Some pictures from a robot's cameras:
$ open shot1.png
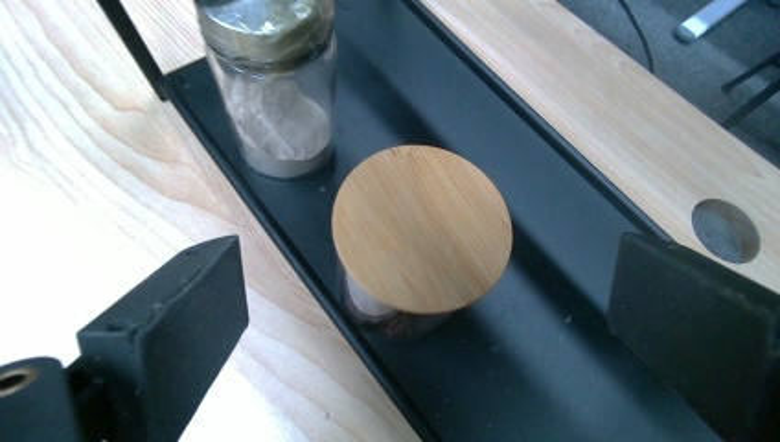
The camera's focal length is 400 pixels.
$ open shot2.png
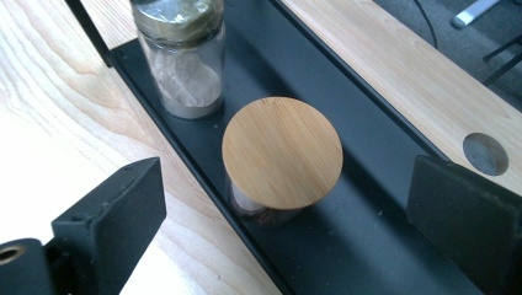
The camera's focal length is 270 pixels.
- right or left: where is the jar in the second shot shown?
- Left.
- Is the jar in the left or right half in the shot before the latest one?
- Left.
